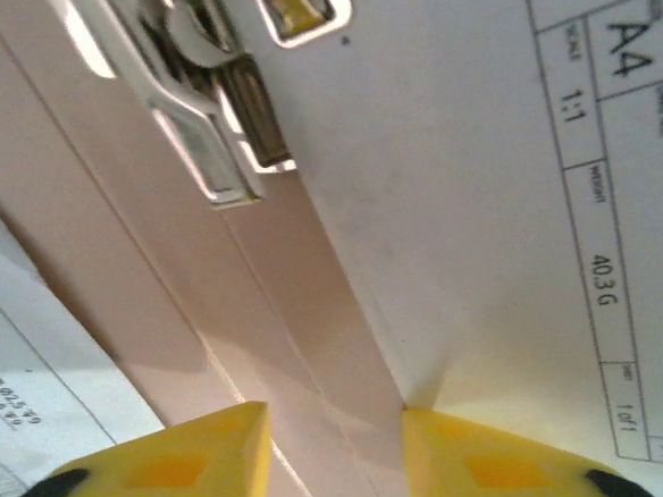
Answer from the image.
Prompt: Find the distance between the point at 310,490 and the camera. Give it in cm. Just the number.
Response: 12.5

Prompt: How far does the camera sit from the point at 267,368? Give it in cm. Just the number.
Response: 9.8

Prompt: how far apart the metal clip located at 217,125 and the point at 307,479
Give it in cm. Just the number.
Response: 10.0

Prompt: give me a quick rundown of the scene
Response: Close-up of a creased pinkish-brown surface, possibly an open folder, with printed sheets on the left and right. A metal clip mechanism is at the top left, next to the right-hand sheet. Two yellow gripper fingers come in from the bottom edge.

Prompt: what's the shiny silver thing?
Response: a metal clip mechanism

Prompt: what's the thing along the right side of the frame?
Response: It's a printed sheet of paper with a title block, like a technical drawing.

